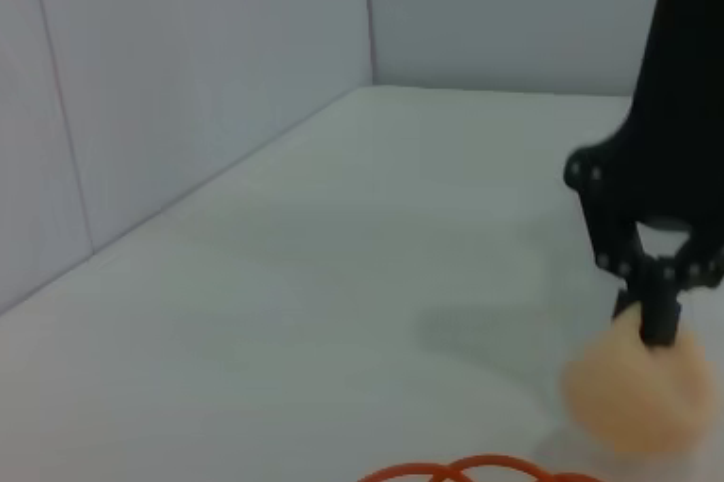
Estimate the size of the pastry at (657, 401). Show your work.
Actual span ≈ 5.4 cm
Endpoints: (595, 339), (698, 442)
Apparent span = √((698 − 595)² + (442 − 339)²) = 146 px
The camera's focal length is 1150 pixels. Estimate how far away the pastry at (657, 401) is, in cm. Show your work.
Depth = focal length × actual span / apparent span = 1150 × 5.4 / 146 = 42.5 cm
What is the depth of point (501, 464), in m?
0.439
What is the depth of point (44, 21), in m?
0.603
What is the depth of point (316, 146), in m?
0.833
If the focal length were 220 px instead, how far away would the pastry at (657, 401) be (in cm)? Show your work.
Depth = focal length × actual span / apparent span = 220 × 5.4 / 146 = 8.1 cm
